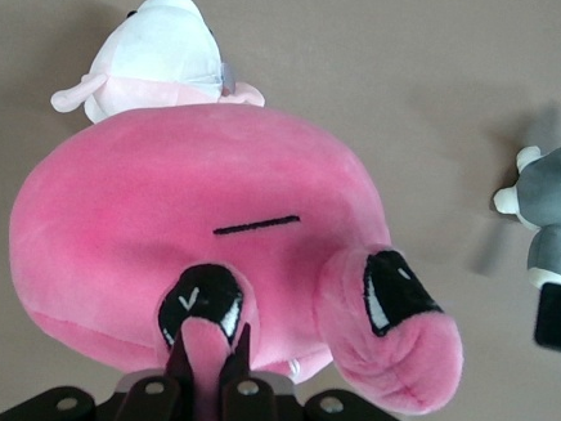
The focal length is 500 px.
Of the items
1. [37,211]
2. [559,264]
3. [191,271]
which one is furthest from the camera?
[559,264]

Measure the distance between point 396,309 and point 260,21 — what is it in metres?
0.446

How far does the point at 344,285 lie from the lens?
18.0 centimetres

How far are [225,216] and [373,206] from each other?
0.208 ft

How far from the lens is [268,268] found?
0.626 feet

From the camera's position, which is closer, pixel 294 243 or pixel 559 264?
pixel 294 243

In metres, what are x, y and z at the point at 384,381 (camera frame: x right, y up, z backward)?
(0.033, -0.054, -0.164)

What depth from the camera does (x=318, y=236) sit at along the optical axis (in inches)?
7.75

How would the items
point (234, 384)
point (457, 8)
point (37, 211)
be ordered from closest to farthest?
point (234, 384) → point (37, 211) → point (457, 8)

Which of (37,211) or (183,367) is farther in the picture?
(37,211)

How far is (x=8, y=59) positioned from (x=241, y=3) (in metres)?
0.242

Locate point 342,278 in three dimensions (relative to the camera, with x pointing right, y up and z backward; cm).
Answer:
(2.2, -2.4, -18.2)

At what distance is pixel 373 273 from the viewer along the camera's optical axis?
0.176 m

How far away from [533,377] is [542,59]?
58.4 cm

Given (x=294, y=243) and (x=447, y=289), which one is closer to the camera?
(x=294, y=243)

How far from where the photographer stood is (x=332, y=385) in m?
0.609

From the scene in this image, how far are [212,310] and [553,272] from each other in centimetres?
72.1

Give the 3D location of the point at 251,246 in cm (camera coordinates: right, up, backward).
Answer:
(-1.1, -1.4, -19.1)

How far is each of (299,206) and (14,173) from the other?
0.390 m

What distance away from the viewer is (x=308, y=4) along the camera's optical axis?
0.557 m

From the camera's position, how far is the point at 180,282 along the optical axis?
0.156m

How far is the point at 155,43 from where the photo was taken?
0.349m

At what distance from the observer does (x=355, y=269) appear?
0.180m
